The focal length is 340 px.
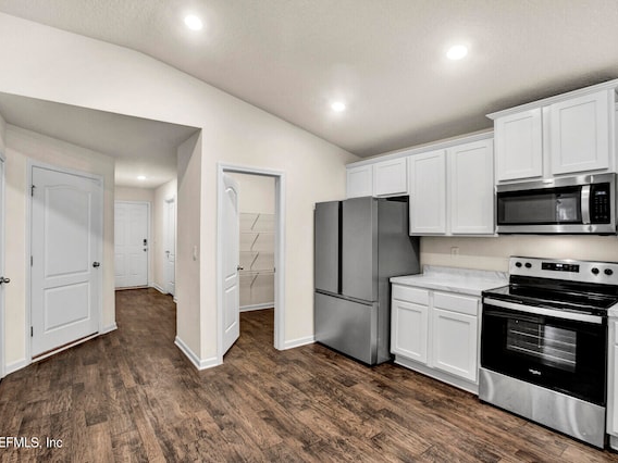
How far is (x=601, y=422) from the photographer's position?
2.31m

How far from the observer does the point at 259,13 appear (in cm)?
248

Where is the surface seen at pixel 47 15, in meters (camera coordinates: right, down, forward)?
(-2.03, -1.68, 2.55)

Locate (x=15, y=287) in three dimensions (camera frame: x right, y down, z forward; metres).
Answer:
(-3.01, 0.58, 3.36)

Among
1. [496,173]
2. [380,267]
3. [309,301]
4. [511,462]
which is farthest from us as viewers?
[309,301]

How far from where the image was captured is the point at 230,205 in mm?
3988

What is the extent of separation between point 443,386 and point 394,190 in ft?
6.86

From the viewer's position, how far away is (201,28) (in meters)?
2.67

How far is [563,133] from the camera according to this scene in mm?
2690

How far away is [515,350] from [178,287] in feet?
11.4

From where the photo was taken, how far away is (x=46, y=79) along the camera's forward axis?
2660 mm

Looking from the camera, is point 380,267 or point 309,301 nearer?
point 380,267

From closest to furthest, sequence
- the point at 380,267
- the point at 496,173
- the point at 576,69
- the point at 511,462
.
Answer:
the point at 511,462 → the point at 576,69 → the point at 496,173 → the point at 380,267

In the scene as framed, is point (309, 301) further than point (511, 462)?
Yes

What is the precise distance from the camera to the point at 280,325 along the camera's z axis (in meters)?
4.05

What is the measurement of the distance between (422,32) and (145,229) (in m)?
7.53

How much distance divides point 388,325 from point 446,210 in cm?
137

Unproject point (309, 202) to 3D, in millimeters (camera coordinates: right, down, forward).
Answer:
(1, -363, 4282)

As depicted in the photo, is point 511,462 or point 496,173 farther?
point 496,173

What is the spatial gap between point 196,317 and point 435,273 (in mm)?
2744

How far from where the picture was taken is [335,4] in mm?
2317

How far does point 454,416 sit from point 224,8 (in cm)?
352

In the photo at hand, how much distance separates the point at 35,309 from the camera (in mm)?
3590
